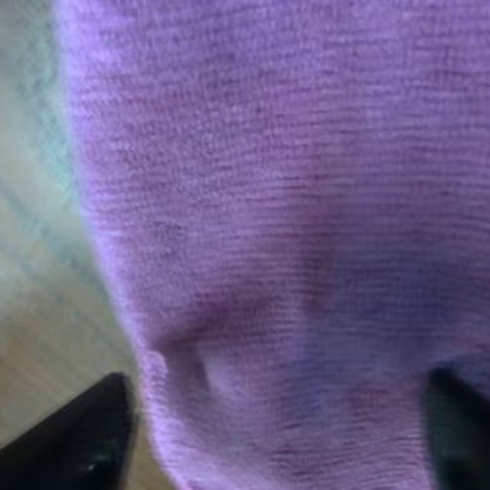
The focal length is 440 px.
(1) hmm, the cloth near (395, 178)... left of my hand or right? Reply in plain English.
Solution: The lateral correction needed for the cloth near (395, 178) is to the right.
